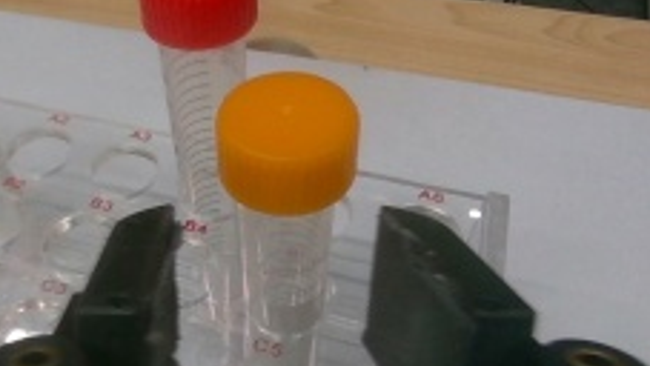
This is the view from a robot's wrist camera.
> Estimate the camera's range to the spot at 84,32. Report lengths in millimetres.
299
> Estimate the camera's range to the orange-capped tube at 287,147. Report lengths in millimetres.
86
> Estimate the camera's range to the spot at 55,310. Report lengths in millimetres.
122
> Estimate the camera's range to the spot at 293,313. Report lengths in millimetres.
116
